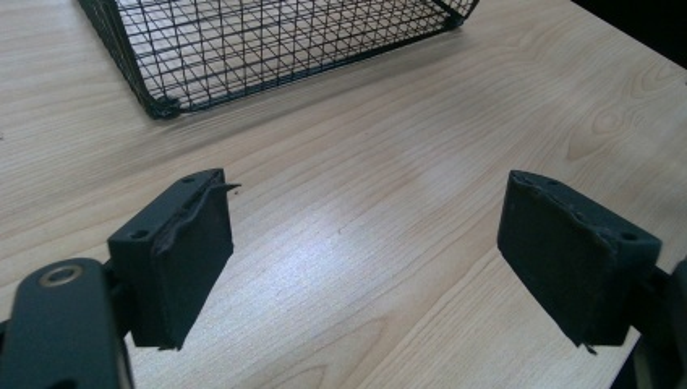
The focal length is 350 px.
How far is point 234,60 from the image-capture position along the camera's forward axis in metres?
0.28

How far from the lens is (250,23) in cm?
30.7

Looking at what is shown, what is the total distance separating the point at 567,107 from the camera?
32.5cm

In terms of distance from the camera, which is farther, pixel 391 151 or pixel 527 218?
pixel 391 151

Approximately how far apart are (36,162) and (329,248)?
0.17 meters

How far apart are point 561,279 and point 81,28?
344 millimetres

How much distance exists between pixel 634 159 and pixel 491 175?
0.15 m

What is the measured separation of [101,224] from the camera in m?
0.18

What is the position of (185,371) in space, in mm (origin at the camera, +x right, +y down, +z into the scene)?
(-70, 78, 155)

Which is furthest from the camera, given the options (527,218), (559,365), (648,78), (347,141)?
(648,78)

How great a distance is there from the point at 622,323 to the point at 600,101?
0.35 meters

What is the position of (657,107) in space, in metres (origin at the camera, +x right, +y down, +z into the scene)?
(0.315, -0.088, 0.352)

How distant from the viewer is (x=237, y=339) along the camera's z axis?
0.17 m

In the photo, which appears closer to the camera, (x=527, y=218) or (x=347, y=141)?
(x=527, y=218)

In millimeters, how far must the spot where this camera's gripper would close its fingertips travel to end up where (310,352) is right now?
103

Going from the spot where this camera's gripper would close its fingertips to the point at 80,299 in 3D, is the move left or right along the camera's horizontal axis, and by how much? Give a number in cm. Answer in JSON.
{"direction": "left", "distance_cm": 5.0}

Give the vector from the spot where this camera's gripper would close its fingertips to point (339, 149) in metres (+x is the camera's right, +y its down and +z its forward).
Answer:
(-0.008, -0.026, 0.137)

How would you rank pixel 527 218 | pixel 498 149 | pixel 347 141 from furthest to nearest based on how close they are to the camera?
pixel 498 149 → pixel 347 141 → pixel 527 218

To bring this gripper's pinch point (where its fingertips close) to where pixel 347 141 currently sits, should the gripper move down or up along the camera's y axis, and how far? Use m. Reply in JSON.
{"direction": "up", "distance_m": 0.033}

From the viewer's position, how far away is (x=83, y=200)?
190 millimetres

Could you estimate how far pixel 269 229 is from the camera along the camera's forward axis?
0.660 feet

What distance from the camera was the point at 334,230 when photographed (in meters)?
0.21

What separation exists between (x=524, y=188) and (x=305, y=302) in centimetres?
12.6

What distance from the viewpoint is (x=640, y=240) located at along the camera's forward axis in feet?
0.21

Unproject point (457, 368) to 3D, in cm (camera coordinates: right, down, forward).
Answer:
(5.7, 8.8, 17.6)

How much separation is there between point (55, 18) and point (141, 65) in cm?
8.5
